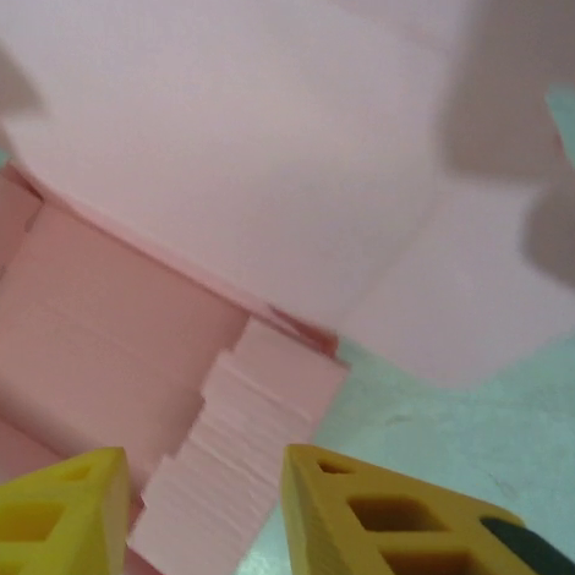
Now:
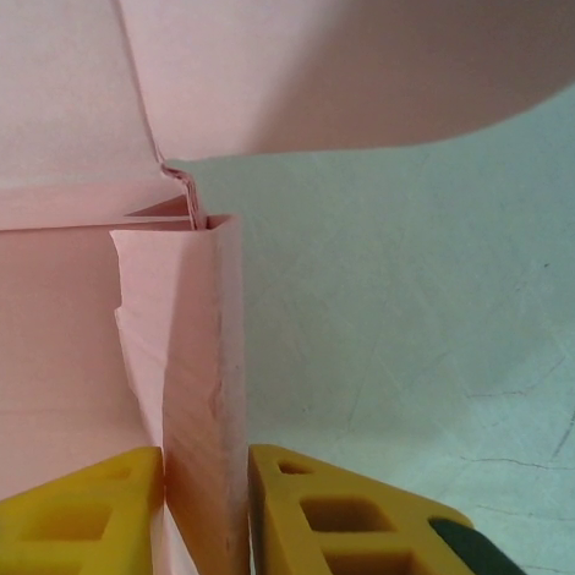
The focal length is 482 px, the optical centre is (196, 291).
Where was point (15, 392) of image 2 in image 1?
[149, 276]
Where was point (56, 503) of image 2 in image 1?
on the gripper
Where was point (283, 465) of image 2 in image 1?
on the gripper
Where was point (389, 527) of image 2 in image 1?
on the gripper
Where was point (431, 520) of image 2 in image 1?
on the gripper
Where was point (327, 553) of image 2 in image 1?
on the gripper
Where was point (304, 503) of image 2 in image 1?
on the gripper
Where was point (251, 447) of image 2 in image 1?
on the gripper
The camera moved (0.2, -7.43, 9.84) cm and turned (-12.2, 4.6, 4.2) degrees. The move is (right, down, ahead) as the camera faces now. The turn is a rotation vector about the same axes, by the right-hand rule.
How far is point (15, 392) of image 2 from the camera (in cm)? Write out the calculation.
Match in image 1: (149, 276)
Lens distortion: small
With the camera's turn undone = (149, 276) rotated by (12.2, -4.6, -4.2) degrees = (103, 175)
Shift in y = 175 - 392 = -217 px
Pixels from centre = 175 - 291 = -116 px
Depth = (focal length * move down - pixels from centre * move ahead) / shift = (482 * (-7.43) - (-116) * 9.84) / (-217) = (-3581.26 - (-1141.44)) / (-217) = -2439.82 / (-217) = 11.2 cm
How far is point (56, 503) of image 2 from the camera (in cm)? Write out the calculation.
Match in image 1: it moves with the camera, so can't triangulate
Estimated depth: about 7.1 cm
